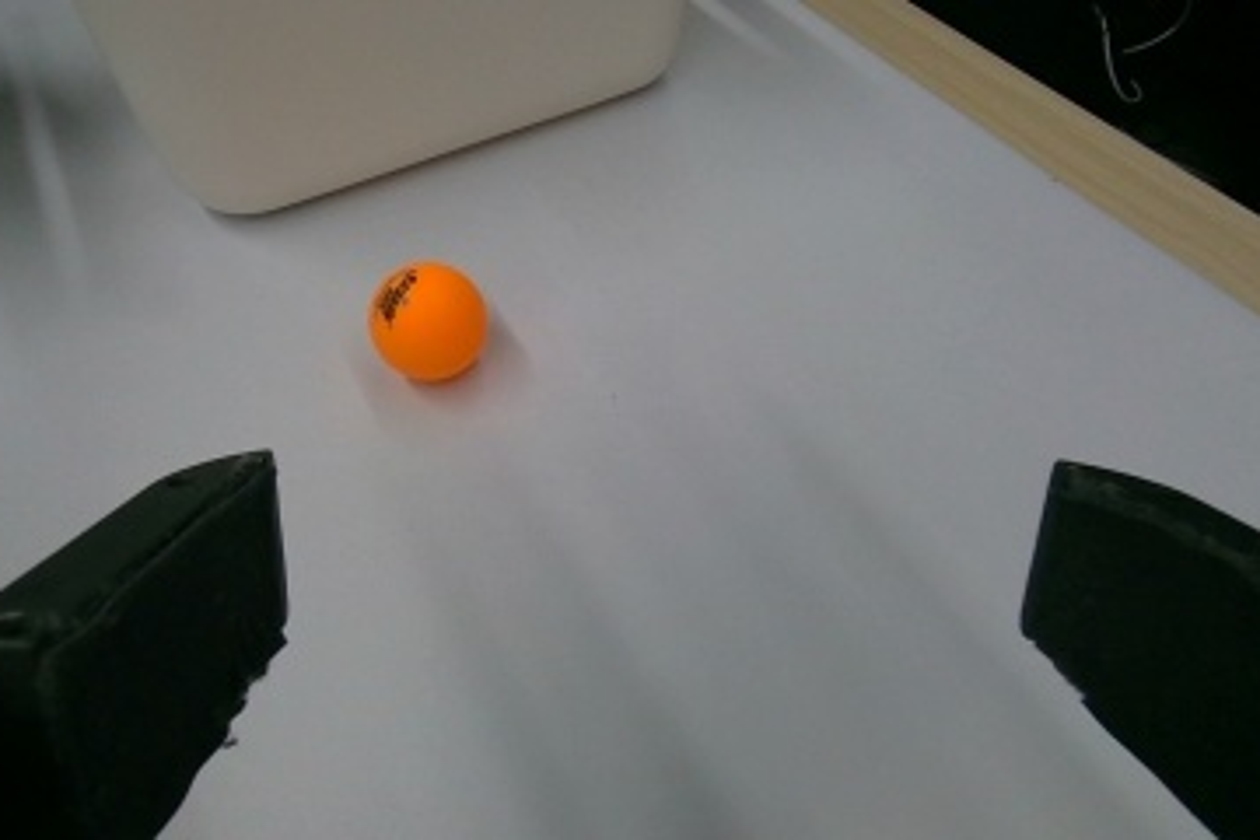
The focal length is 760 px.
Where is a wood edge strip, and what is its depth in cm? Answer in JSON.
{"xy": [1097, 166], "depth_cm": 36.3}
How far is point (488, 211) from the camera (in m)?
0.327
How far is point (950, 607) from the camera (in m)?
0.225
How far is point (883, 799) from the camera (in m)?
0.195
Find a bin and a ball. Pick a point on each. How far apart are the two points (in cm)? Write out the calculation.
Bin: pixel (376, 82), depth ≈ 29.5 cm
Ball: pixel (428, 320), depth ≈ 24.8 cm
Gap across the image ≈ 10.3 cm
Depth gap = 29.5 - 24.8 = 4.7 cm
Total distance = √(gap across the image² + depth gap²) = √(10.3² + 4.7²) = 11.3 cm
